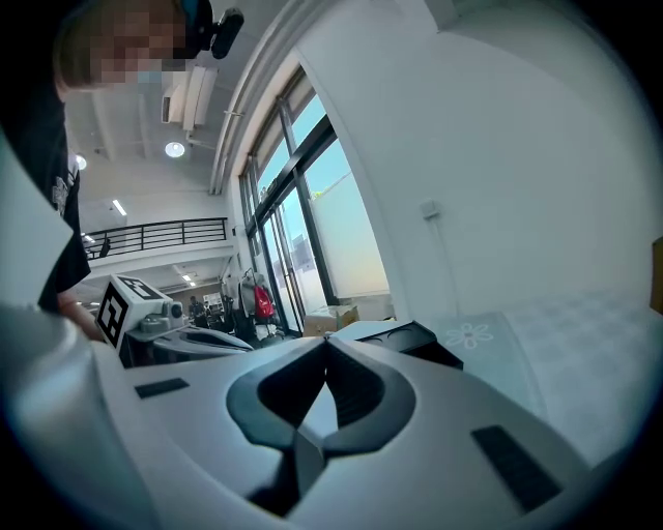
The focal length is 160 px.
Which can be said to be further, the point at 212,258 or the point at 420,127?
the point at 212,258

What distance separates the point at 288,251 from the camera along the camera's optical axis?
2.415 metres

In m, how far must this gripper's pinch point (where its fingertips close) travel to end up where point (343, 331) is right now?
0.750

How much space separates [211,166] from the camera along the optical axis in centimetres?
356.3

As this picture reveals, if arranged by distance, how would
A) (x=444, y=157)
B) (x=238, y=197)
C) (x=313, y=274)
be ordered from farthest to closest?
(x=238, y=197), (x=313, y=274), (x=444, y=157)

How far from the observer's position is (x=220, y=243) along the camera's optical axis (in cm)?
405.5

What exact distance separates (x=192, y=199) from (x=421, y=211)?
19.655 feet

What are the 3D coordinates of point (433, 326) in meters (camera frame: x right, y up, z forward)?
(0.394, -0.246, 0.518)

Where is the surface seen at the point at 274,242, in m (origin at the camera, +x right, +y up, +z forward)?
(-1.032, 0.365, 2.704)

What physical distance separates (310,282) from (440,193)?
5.930ft

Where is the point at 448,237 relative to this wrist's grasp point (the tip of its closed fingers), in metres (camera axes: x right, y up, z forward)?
(0.600, 0.183, 0.579)

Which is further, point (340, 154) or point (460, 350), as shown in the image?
point (340, 154)

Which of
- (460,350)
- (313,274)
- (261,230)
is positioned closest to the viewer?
(460,350)

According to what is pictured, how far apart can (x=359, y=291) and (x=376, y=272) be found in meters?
0.296

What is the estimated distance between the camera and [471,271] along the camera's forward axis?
61.8 cm

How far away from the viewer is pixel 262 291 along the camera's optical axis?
107.57 inches

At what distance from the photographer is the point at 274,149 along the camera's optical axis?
2550 mm

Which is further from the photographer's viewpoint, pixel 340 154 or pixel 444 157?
pixel 340 154

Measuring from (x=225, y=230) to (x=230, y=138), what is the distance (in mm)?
2673

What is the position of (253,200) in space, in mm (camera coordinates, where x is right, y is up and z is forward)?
(-1722, 1385, 3108)

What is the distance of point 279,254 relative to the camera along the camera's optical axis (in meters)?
2.532

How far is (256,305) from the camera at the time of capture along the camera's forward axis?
259.8cm

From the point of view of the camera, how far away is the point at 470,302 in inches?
24.81

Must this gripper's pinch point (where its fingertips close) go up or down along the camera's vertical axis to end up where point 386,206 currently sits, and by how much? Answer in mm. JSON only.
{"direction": "up", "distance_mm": 401}

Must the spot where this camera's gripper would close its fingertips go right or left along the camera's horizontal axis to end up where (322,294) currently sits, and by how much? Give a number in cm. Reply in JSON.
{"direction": "left", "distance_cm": 10.6}

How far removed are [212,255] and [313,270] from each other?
375.0 cm

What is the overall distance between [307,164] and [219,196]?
14.331 ft
